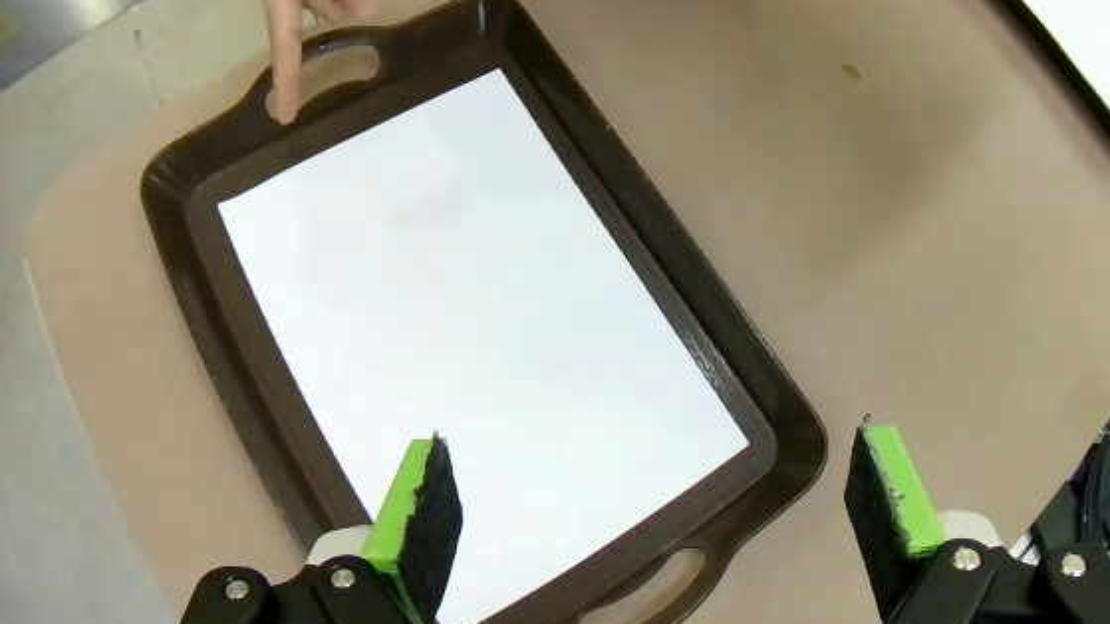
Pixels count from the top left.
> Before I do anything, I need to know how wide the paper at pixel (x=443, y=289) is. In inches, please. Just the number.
8.3
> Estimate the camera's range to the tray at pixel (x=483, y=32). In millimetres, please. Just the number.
486
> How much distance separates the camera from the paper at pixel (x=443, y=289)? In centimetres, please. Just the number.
42.1
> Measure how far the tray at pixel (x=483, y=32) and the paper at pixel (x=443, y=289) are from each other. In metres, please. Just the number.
0.186
